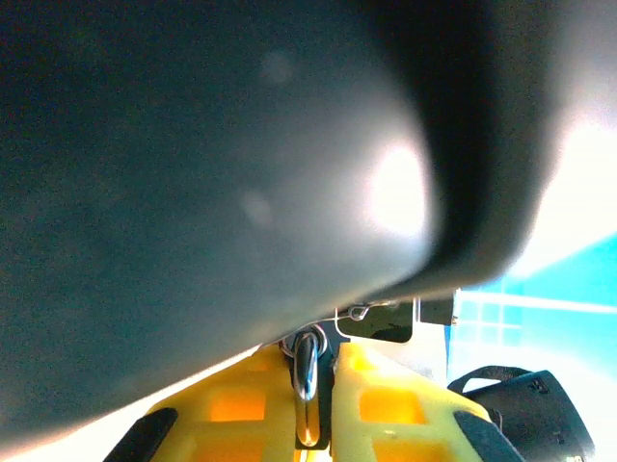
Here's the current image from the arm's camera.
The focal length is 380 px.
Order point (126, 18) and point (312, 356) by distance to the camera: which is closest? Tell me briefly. Point (126, 18).
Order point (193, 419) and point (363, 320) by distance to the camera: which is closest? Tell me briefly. Point (193, 419).
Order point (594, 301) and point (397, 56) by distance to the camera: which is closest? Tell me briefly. Point (397, 56).
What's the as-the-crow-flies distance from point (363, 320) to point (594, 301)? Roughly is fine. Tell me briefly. Best guess: 23 in.
